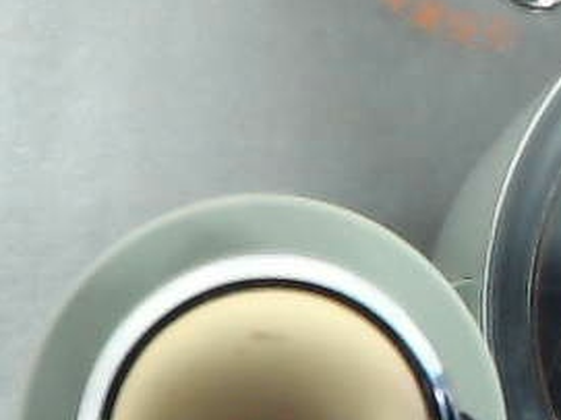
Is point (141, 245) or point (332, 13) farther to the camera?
point (332, 13)

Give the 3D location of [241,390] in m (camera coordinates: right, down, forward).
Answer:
(-0.005, 0.021, 0.108)

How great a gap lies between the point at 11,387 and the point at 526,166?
25.5 cm

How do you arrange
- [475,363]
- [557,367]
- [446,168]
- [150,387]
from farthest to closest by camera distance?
[446,168] → [557,367] → [475,363] → [150,387]

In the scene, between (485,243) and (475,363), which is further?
(485,243)

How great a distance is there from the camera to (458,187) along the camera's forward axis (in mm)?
423

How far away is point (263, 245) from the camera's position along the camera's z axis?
0.12m

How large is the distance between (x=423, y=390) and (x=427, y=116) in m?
0.33

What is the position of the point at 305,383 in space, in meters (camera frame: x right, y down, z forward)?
(0.003, 0.020, 0.109)

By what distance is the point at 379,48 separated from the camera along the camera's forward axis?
440mm

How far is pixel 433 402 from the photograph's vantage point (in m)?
0.11

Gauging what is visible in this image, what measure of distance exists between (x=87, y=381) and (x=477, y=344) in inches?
2.25

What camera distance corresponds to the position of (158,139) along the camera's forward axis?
438mm

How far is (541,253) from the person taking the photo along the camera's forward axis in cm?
28.5

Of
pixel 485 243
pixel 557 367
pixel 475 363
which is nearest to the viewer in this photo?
pixel 475 363

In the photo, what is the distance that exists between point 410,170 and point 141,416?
1.083 ft

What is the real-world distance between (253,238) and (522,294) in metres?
0.18

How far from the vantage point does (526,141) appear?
0.903ft

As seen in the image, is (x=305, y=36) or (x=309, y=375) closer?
(x=309, y=375)

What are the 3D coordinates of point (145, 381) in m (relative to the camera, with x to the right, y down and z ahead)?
(-0.015, 0.020, 0.108)

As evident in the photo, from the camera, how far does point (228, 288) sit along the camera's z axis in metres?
0.11

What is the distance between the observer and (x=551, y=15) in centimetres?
43.6
